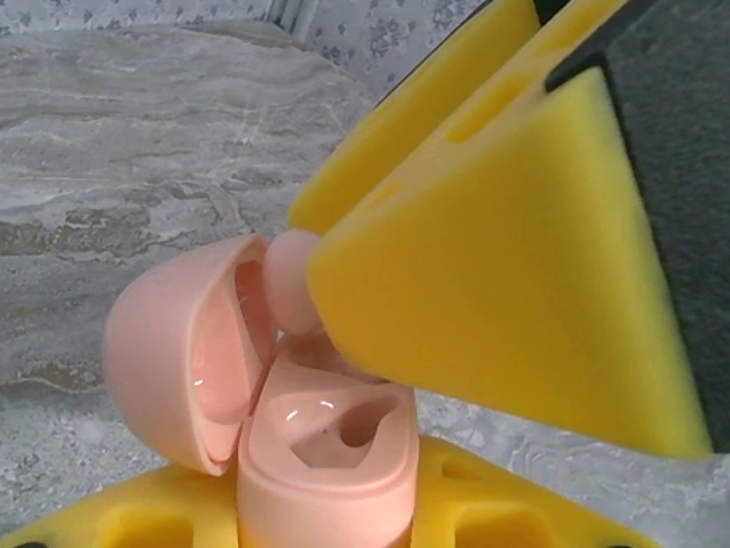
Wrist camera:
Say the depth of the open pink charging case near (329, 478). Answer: 2.5 in
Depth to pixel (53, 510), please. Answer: 9.1 in
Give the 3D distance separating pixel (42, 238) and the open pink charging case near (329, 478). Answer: 12.4 in
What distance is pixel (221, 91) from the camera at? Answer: 21.0 in
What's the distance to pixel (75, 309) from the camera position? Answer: 11.9 in
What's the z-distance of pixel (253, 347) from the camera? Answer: 3.1 in
